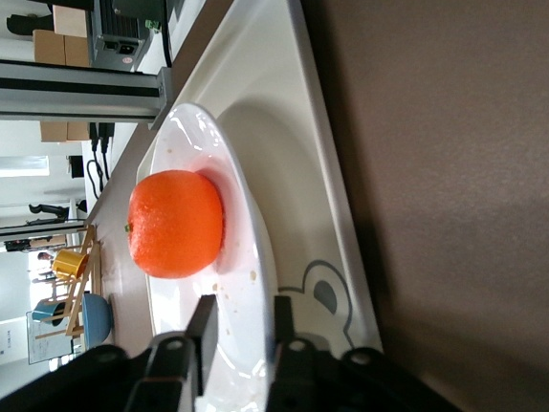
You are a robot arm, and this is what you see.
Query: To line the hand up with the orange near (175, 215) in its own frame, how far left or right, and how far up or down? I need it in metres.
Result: 0.046 metres left, then 0.033 metres up.
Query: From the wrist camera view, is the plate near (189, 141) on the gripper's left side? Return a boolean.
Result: True
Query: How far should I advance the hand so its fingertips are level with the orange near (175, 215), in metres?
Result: Roughly 0.066 metres.
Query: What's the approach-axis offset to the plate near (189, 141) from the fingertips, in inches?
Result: Roughly 3.9 inches.
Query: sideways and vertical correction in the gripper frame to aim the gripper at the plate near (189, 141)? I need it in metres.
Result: 0.043 metres left, then 0.078 metres up.
